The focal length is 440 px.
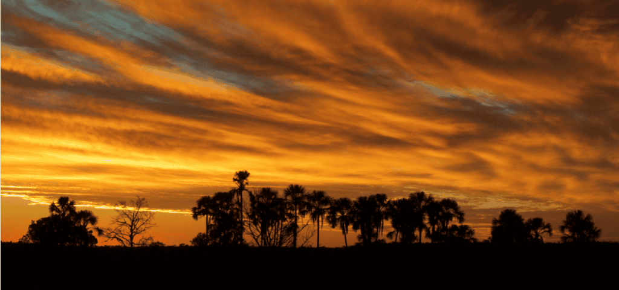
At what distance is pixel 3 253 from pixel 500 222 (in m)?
74.5

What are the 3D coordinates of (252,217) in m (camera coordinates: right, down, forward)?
(-6.32, 8.00, 48.28)

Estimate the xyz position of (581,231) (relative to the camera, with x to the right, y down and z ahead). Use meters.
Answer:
(45.97, 14.64, 73.62)

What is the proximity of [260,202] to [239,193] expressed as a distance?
2392cm

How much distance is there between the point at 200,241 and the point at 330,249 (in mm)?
22436

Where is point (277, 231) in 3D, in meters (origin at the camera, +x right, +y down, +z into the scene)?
(-3.55, 9.51, 47.84)

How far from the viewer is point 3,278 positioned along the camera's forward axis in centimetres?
4572

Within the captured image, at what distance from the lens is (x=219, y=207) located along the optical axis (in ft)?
258

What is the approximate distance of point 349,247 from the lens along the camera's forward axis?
74875 millimetres

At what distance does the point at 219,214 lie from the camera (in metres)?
70.9

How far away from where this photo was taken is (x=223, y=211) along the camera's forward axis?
7281 cm

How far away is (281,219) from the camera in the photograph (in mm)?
49156

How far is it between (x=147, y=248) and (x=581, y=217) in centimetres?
7086

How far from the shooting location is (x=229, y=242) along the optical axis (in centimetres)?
6606

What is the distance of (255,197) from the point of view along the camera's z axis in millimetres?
50562

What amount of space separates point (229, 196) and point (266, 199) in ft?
100

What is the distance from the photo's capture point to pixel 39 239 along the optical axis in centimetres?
7838
